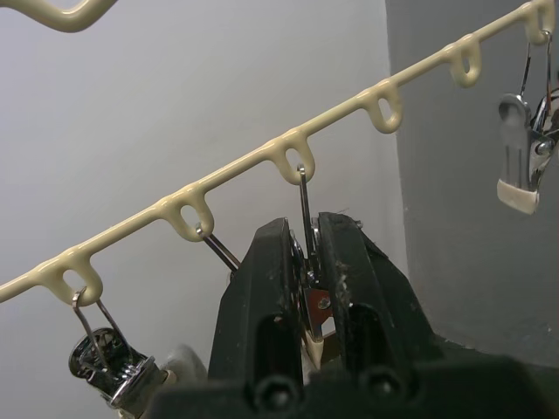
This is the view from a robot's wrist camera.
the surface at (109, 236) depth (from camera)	12.5 cm.
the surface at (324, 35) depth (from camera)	78.4 cm.
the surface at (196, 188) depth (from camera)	12.8 cm.
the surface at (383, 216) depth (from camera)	98.8 cm.
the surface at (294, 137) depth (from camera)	13.8 cm.
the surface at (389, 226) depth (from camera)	100.7 cm.
